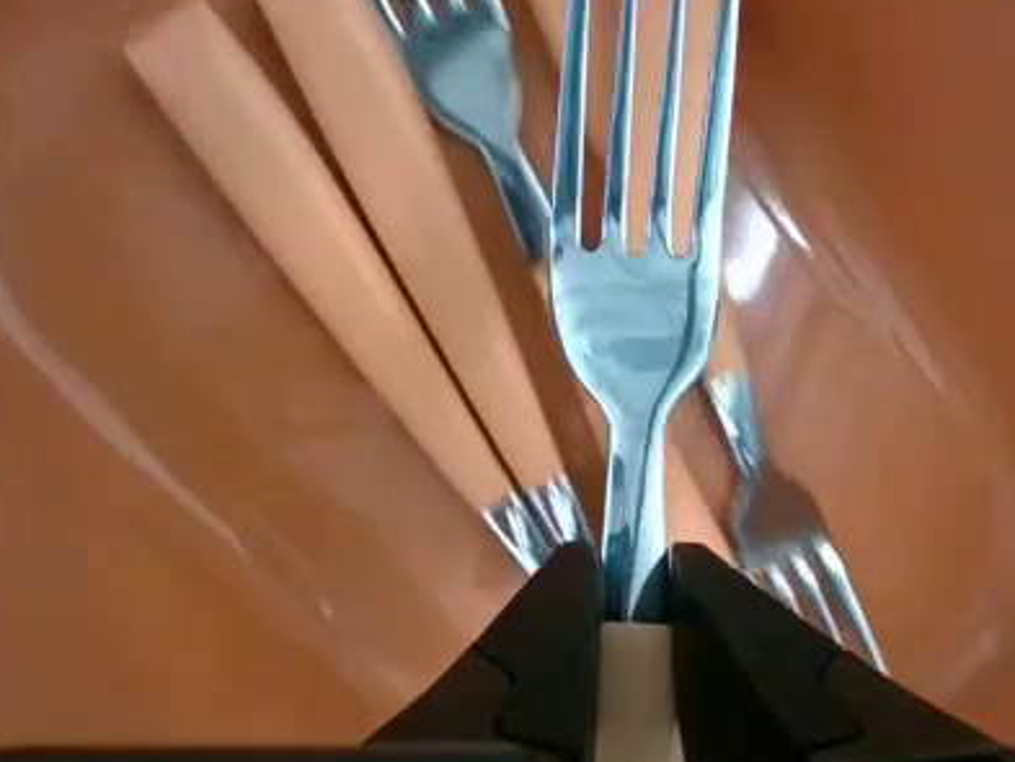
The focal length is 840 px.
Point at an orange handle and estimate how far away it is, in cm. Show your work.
Position in the image: (194, 68)
Edge pixels: (161, 18), (503, 497)
Size in the image = sqrt((503 - 161)^2 + (497 - 18)^2) = 589 px
True size: about 11.3 cm
Depth = focal length * true size / size in the image = 840 * 11.3 / 589 = 16.1 cm
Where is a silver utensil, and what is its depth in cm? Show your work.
Position in the image: (636, 303)
Edge pixels: (553, 285), (718, 297)
Size in the image = sqrt((718 - 553)^2 + (297 - 285)^2) = 165 px
True size: about 2.2 cm
Depth = focal length * true size / size in the image = 840 * 2.2 / 165 = 11.2 cm
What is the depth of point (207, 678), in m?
0.188
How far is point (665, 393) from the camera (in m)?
0.109
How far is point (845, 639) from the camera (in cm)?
20.8
